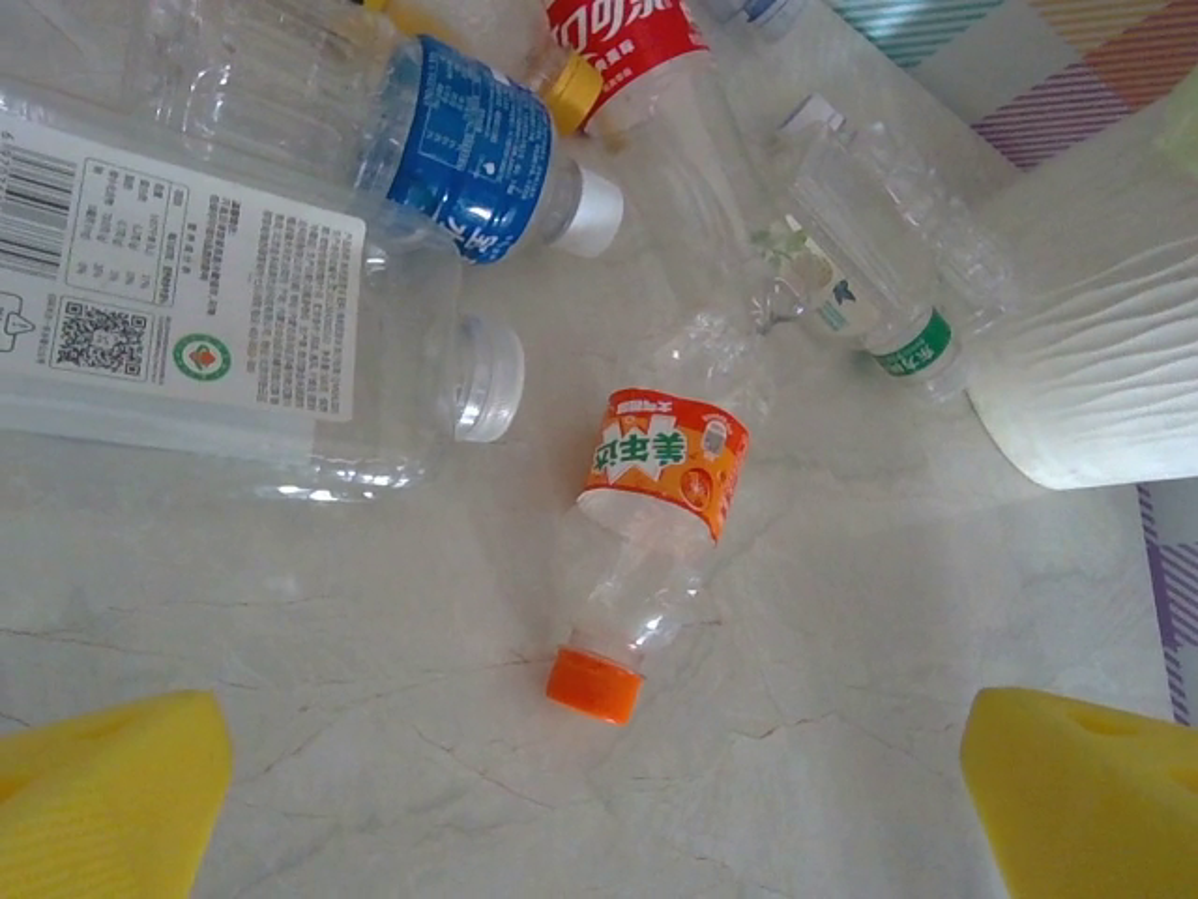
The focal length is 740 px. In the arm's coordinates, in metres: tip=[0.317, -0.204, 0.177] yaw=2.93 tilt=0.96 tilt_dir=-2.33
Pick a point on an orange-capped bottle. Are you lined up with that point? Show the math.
Orange-capped bottle: at (646, 515)
Where the gripper would land, going straight down: (273, 712)
Offset right in the image ≈ 0.098 m
Offset up in the image ≈ 0.061 m
Image right, in the arm's axes = (cos(yaw), sin(yaw)) = (cos(2.93), sin(2.93)) = (-0.978, 0.210)
Image up, in the arm's axes = (-sin(yaw), cos(yaw)) = (-0.210, -0.978)
Move = offset right × image right + offset up × image up = 0.098 × (-0.978, 0.210) + 0.061 × (-0.210, -0.978) = (-0.109, -0.039) m
Goal = tip + move = (0.317, -0.204) + (-0.109, -0.039) = (0.208, -0.243) m
Distance to move = √((-0.109)² + (-0.039)²) = 0.116 m
Lined up (within 0.02 m)? 0.116 ≥ 0.02, so no
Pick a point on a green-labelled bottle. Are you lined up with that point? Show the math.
Green-labelled bottle: at (880, 300)
Where the gripper would land, going straight down: (273, 712)
Offset right in the image ≈ 0.248 m
Offset up in the image ≈ 0.188 m
Image right, in the arm's axes = (cos(yaw), sin(yaw)) = (cos(2.93), sin(2.93)) = (-0.978, 0.210)
Image up, in the arm's axes = (-sin(yaw), cos(yaw)) = (-0.210, -0.978)
Move = offset right × image right + offset up × image up = 0.248 × (-0.978, 0.210) + 0.188 × (-0.210, -0.978) = (-0.282, -0.132) m
Goal = tip + move = (0.317, -0.204) + (-0.282, -0.132) = (0.035, -0.336) m
Distance to move = √((-0.282)² + (-0.132)²) = 0.311 m
Lined up (within 0.02 m)? 0.311 ≥ 0.02, so no
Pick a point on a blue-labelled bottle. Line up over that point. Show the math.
Blue-labelled bottle: at (468, 150)
Where the gripper would land, going straight down: (273, 712)
Offset right in the image ≈ 0.020 m
Offset up in the image ≈ 0.162 m
Image right, in the arm's axes = (cos(yaw), sin(yaw)) = (cos(2.93), sin(2.93)) = (-0.978, 0.210)
Image up, in the arm's axes = (-sin(yaw), cos(yaw)) = (-0.210, -0.978)
Move = offset right × image right + offset up × image up = 0.020 × (-0.978, 0.210) + 0.162 × (-0.210, -0.978) = (-0.054, -0.154) m
Goal = tip + move = (0.317, -0.204) + (-0.054, -0.154) = (0.263, -0.358) m
Distance to move = √((-0.054)² + (-0.154)²) = 0.163 m
Lined up before moving (within 0.02 m)? 0.163 ≥ 0.02, so no
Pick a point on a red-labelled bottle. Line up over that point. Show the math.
Red-labelled bottle: at (628, 47)
Where the gripper would land, going straight down: (273, 712)
Offset right in the image ≈ 0.086 m
Offset up in the image ≈ 0.247 m
Image right, in the arm's axes = (cos(yaw), sin(yaw)) = (cos(2.93), sin(2.93)) = (-0.978, 0.210)
Image up, in the arm's axes = (-sin(yaw), cos(yaw)) = (-0.210, -0.978)
Move = offset right × image right + offset up × image up = 0.086 × (-0.978, 0.210) + 0.247 × (-0.210, -0.978) = (-0.136, -0.224) m
Goal = tip + move = (0.317, -0.204) + (-0.136, -0.224) = (0.181, -0.428) m
Distance to move = √((-0.136)² + (-0.224)²) = 0.262 m
Lined up before moving (within 0.02 m)? 0.262 ≥ 0.02, so no
